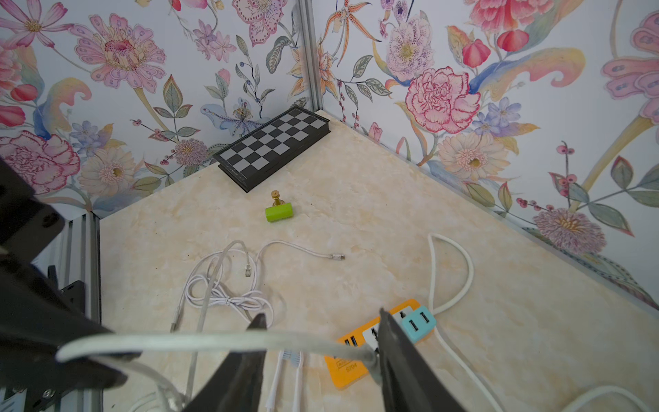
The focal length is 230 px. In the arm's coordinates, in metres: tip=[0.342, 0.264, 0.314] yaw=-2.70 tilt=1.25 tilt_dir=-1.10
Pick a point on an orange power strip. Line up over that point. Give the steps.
Orange power strip: at (346, 371)
Spot straight below the gripper: (343, 408)
Offset right in the picture ≈ 0.007 m
Offset up in the picture ≈ 0.032 m
Picture right, in the arm's axes = (cos(yaw), sin(yaw)) = (cos(-2.70), sin(-2.70)) = (-0.904, -0.427)
Picture up, in the arm's axes = (-sin(yaw), cos(yaw)) = (0.427, -0.904)
Move = offset right × picture right + offset up × picture up = 0.007 × (-0.904, -0.427) + 0.032 × (0.427, -0.904) = (0.007, -0.032) m
New position = tip + move = (0.342, 0.264) + (0.007, -0.032) = (0.349, 0.232) m
Distance to move = √(0.007² + (-0.032)²) = 0.033 m
Lined up before moving (within 0.02 m)? 0.033 ≥ 0.02, so no
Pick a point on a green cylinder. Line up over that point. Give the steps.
Green cylinder: at (280, 212)
Spot straight below the gripper: (343, 408)
Offset right in the picture ≈ -0.119 m
Offset up in the picture ≈ 0.303 m
Picture right, in the arm's axes = (cos(yaw), sin(yaw)) = (cos(-2.70), sin(-2.70)) = (-0.904, -0.427)
Picture up, in the arm's axes = (-sin(yaw), cos(yaw)) = (0.427, -0.904)
Move = offset right × picture right + offset up × picture up = -0.119 × (-0.904, -0.427) + 0.303 × (0.427, -0.904) = (0.237, -0.223) m
New position = tip + move = (0.342, 0.264) + (0.237, -0.223) = (0.579, 0.041) m
Distance to move = √(0.237² + (-0.223)²) = 0.325 m
Lined up before moving (within 0.02 m)? 0.325 ≥ 0.02, so no
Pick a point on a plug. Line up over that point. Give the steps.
Plug: at (419, 322)
Spot straight below the gripper: (343, 408)
Offset right in the picture ≈ 0.104 m
Offset up in the picture ≈ 0.072 m
Picture right, in the arm's axes = (cos(yaw), sin(yaw)) = (cos(-2.70), sin(-2.70)) = (-0.904, -0.427)
Picture up, in the arm's axes = (-sin(yaw), cos(yaw)) = (0.427, -0.904)
Move = offset right × picture right + offset up × picture up = 0.104 × (-0.904, -0.427) + 0.072 × (0.427, -0.904) = (-0.063, -0.109) m
New position = tip + move = (0.342, 0.264) + (-0.063, -0.109) = (0.279, 0.155) m
Distance to move = √((-0.063)² + (-0.109)²) = 0.126 m
Lined up before moving (within 0.02 m)? 0.126 ≥ 0.02, so no
